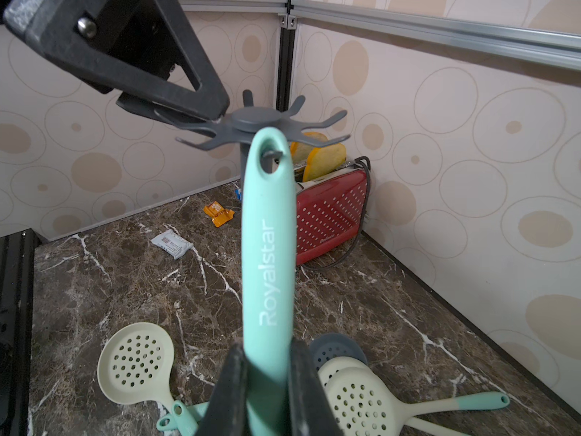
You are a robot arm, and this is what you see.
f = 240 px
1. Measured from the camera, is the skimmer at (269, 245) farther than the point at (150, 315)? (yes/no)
No.
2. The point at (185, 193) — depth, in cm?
75.7 cm.
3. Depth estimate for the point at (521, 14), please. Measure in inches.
14.2 in.
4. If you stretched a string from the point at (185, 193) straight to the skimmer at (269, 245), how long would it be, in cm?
75.2 cm.
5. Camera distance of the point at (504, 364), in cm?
47.7 cm.
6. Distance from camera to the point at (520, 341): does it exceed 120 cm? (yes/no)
No.
